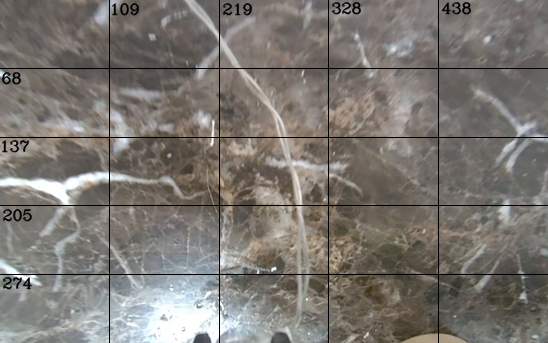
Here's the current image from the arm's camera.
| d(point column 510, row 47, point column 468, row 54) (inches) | 1.1 |
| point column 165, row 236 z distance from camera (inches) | 6.0 |
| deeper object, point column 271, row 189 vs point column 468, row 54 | point column 468, row 54 |
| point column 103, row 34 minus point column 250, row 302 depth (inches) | -1.2 |
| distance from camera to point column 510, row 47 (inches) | 7.8 |
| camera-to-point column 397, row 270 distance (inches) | 7.5 |
